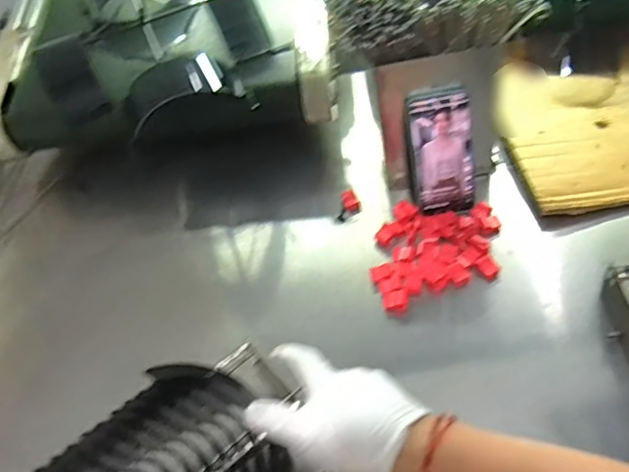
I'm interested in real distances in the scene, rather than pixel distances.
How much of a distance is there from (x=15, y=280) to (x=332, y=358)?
960 millimetres

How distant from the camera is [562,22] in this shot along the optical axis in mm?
861

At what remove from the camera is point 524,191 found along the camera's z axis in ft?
2.289

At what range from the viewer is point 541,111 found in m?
0.724

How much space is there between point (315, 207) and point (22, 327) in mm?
460

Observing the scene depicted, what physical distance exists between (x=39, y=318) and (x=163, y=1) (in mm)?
468

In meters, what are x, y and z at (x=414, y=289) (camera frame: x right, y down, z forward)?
(0.120, 0.064, 0.625)

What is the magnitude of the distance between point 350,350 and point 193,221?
0.801m

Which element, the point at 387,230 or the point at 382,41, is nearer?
the point at 382,41

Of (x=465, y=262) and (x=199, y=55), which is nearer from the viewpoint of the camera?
(x=465, y=262)

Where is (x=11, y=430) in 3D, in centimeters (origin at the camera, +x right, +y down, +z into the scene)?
(-30.7, 20.1, 61.7)

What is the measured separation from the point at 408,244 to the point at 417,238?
2.0 centimetres

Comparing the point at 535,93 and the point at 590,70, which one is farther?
the point at 590,70

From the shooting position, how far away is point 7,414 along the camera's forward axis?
24.87 inches

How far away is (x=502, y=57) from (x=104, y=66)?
58.3 cm

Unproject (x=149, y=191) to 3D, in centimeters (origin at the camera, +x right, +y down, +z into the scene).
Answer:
(-25.2, -7.0, 90.1)

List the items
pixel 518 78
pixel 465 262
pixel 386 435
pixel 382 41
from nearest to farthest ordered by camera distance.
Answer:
pixel 386 435 < pixel 382 41 < pixel 465 262 < pixel 518 78

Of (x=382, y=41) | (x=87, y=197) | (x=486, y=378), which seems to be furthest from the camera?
(x=486, y=378)

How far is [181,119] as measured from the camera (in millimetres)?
740

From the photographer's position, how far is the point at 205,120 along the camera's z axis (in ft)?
2.439

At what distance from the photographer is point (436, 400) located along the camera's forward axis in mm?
1557

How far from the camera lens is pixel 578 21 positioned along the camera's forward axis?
75.5 cm

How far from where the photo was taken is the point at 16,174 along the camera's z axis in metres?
0.917
